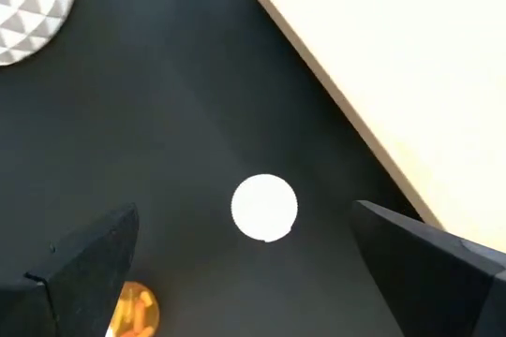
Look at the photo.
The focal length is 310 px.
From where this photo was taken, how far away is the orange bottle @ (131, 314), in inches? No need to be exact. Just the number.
7
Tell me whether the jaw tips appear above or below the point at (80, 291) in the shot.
above
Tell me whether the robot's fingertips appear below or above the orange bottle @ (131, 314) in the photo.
above
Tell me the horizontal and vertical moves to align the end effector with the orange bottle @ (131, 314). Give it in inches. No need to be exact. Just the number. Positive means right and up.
-2, -3
